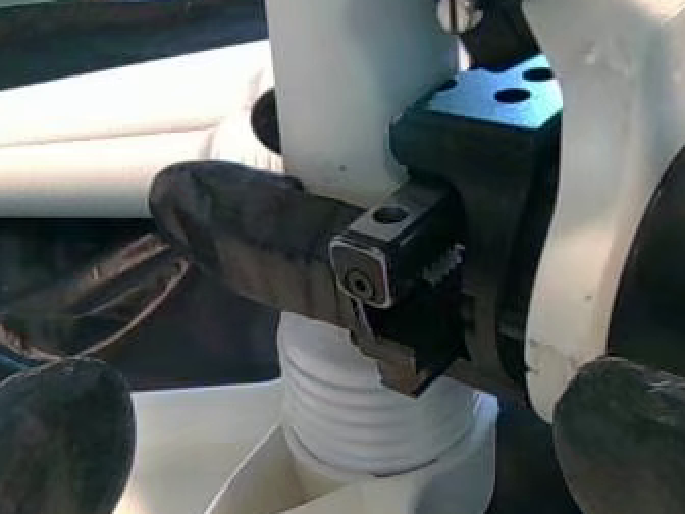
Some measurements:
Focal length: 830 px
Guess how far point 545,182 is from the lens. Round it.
14 cm.
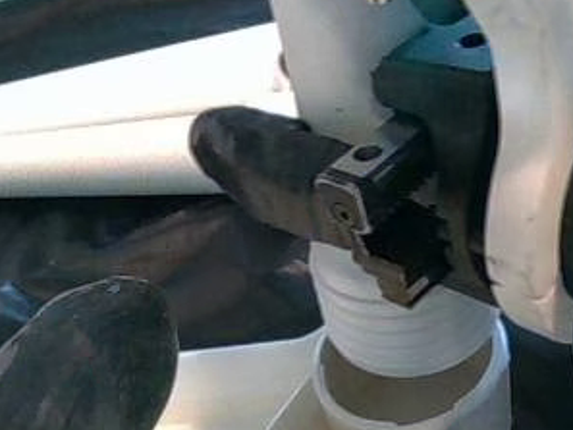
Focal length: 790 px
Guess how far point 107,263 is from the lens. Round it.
35 cm.
